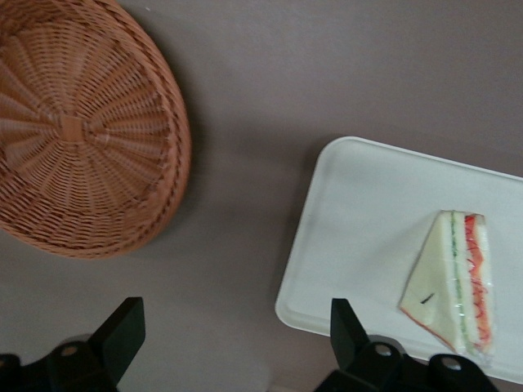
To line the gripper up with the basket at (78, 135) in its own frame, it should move 7.8 in left and 3.6 in up.
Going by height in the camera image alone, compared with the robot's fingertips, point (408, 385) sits lower.
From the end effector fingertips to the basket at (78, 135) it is 12.2 in.
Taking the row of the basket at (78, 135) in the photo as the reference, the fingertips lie below it.
